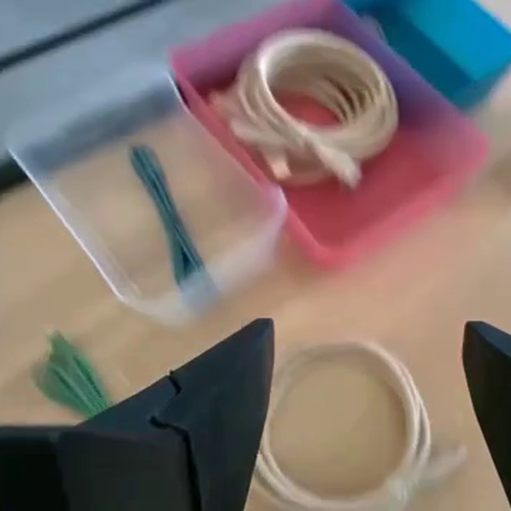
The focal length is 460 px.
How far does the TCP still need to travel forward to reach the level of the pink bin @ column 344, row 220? 323 mm.
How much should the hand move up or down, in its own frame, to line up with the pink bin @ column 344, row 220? 57 mm down.
